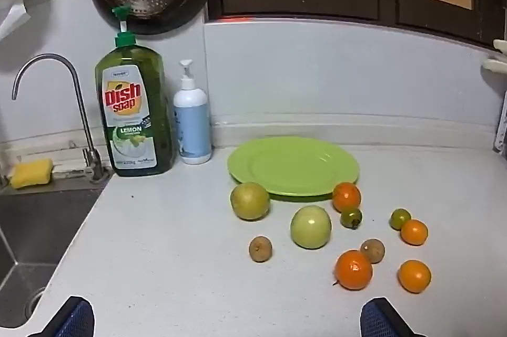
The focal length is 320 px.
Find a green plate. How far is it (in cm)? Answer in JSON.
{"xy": [290, 165], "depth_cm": 54.6}
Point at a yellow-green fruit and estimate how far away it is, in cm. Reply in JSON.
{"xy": [250, 198], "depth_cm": 40.2}
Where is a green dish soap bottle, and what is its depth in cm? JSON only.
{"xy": [130, 75], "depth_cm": 45.3}
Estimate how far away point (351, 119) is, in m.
0.61
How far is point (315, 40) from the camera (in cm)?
53.3
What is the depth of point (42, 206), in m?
0.59
